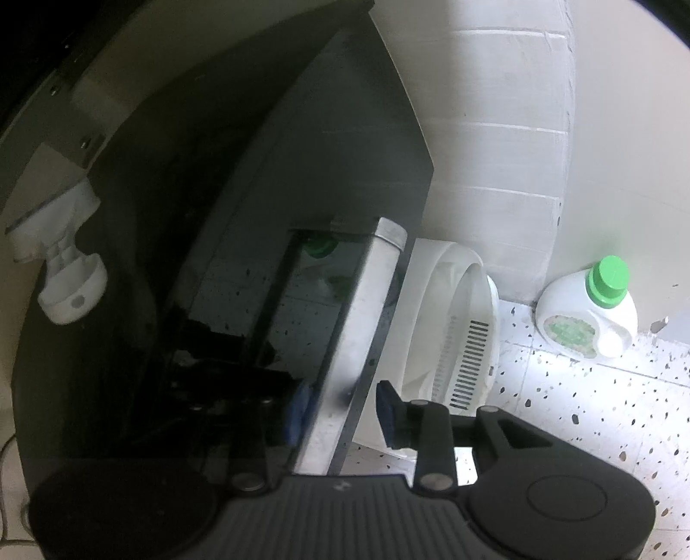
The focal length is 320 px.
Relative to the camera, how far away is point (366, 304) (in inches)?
5.01

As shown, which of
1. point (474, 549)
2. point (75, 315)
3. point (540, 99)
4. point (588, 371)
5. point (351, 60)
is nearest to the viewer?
point (474, 549)

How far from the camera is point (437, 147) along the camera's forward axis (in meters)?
0.288

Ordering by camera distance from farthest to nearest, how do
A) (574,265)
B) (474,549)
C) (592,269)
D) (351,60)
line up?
(574,265) → (592,269) → (351,60) → (474,549)

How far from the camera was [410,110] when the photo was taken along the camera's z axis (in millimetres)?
213

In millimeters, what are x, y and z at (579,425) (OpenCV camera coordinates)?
(435, 211, 446)

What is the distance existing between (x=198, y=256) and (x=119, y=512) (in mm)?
81

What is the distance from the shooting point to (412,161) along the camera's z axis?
22.4 centimetres

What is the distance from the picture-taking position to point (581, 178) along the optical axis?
0.766ft

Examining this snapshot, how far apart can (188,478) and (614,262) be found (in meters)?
0.431

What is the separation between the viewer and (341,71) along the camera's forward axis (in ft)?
0.449

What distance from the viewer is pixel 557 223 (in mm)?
315

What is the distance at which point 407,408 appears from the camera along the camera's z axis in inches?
3.94

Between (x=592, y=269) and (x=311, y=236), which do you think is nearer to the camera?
(x=311, y=236)

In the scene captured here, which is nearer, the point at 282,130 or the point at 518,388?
the point at 282,130

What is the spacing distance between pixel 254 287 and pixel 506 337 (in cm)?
57.8

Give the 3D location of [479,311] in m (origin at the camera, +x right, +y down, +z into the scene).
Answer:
(0.213, -0.001, 0.472)

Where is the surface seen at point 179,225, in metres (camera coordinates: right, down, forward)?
(-0.059, -0.031, 0.103)

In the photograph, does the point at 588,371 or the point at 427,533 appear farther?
the point at 588,371

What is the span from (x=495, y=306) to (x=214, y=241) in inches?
18.79

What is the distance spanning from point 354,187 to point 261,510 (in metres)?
0.146

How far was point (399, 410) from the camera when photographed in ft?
0.326

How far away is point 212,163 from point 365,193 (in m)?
0.085
